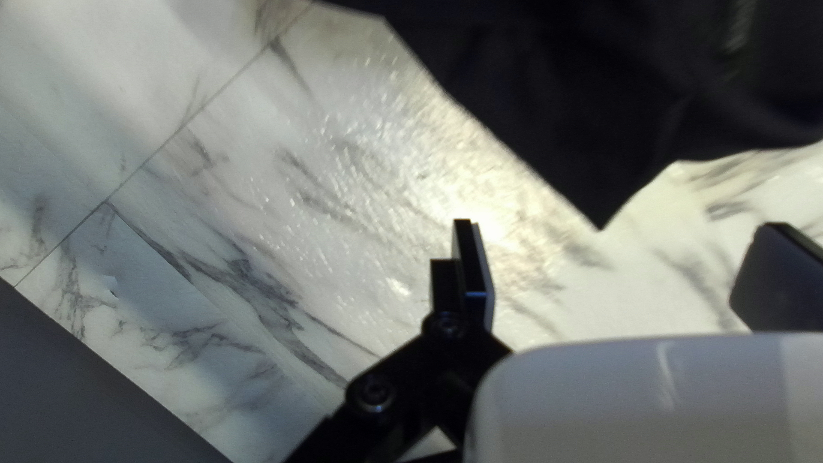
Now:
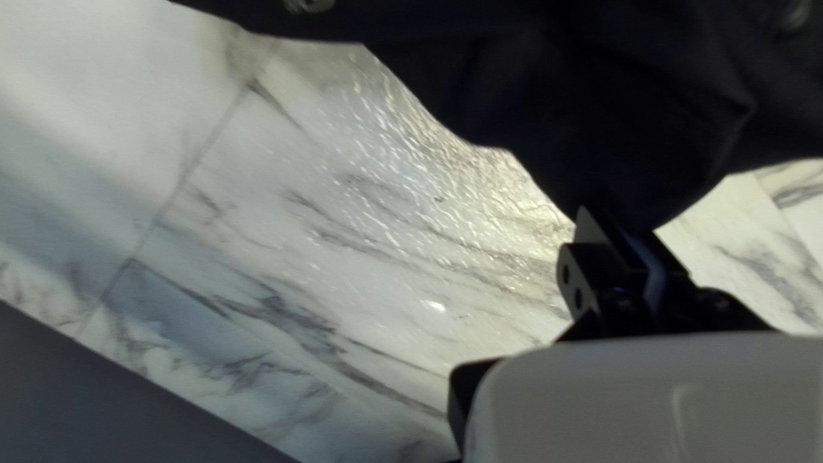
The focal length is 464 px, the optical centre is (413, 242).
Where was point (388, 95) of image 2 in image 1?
[394, 72]
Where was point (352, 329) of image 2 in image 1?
[313, 304]
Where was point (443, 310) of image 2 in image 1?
[406, 291]
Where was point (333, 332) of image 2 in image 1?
[294, 305]
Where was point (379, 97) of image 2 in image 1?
[385, 73]
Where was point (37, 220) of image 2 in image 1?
[16, 147]
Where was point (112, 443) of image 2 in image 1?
[30, 403]
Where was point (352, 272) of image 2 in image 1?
[327, 241]
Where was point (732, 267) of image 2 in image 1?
[669, 273]
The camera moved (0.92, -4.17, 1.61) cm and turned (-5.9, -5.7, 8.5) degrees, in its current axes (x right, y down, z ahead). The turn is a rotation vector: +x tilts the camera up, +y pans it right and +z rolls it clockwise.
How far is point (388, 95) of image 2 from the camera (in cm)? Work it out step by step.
In image 1: (394, 72)
Lens distortion: small
Without the rotation = (394, 72) rotated by (5.9, 5.7, -8.5) degrees = (411, 17)
Parallax in y = 17 - 95 = -78 px
Pixels from centre = 17 - 242 = -225 px
Depth = (focal length * move down - pixels from centre * move ahead) / parallax = (464 * (-4.17) - (-225) * 1.61) / (-78) = (-1934.88 - (-362.25)) / (-78) = -1572.63 / (-78) = 20.2 cm
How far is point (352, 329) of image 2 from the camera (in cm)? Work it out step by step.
In image 1: (313, 304)
Lens distortion: small
Without the rotation = (313, 304) rotated by (5.9, 5.7, -8.5) degrees = (367, 266)
Parallax in y = 266 - 329 = -63 px
Pixels from centre = 266 - 242 = 24 px
Depth = (focal length * move down - pixels from centre * move ahead) / parallax = (464 * (-4.17) - 24 * 1.61) / (-63) = (-1934.88 - 38.64) / (-63) = -1973.52 / (-63) = 31.3 cm
